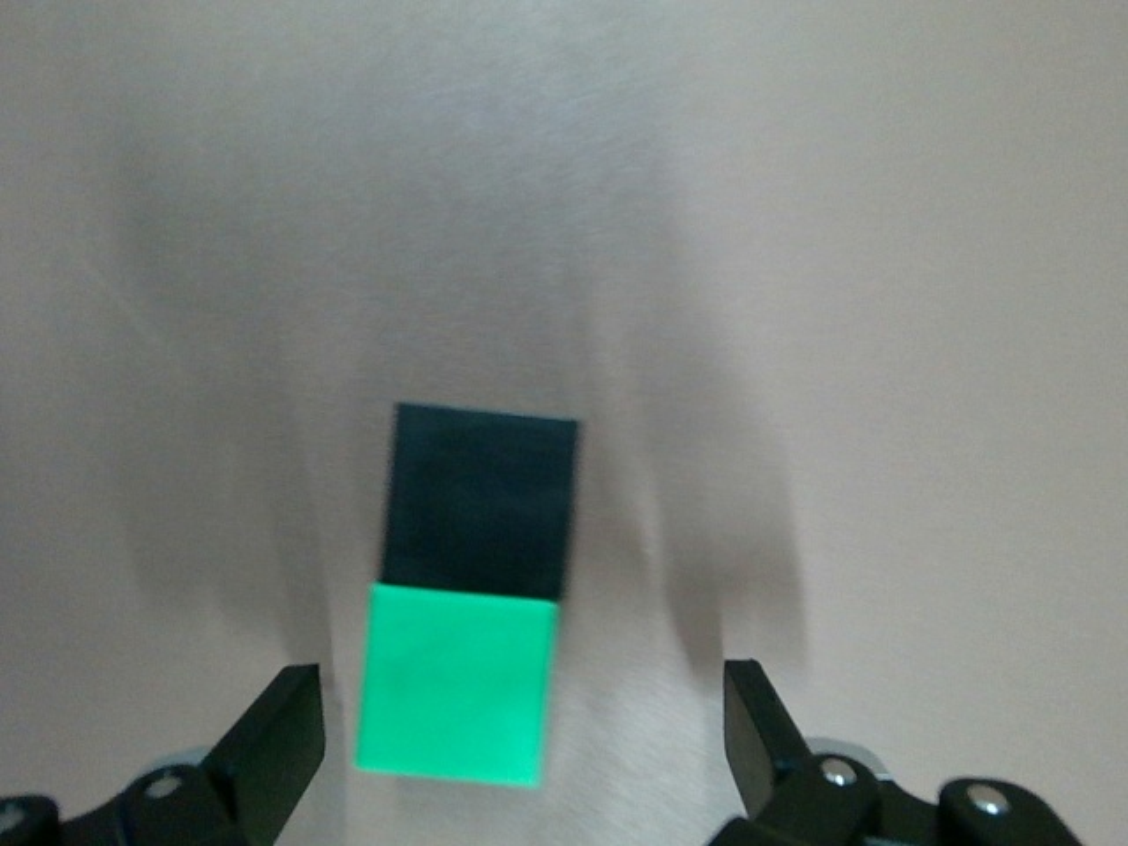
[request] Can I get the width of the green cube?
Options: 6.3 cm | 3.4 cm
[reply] 3.4 cm
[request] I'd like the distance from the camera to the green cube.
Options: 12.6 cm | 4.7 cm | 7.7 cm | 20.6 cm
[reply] 12.6 cm
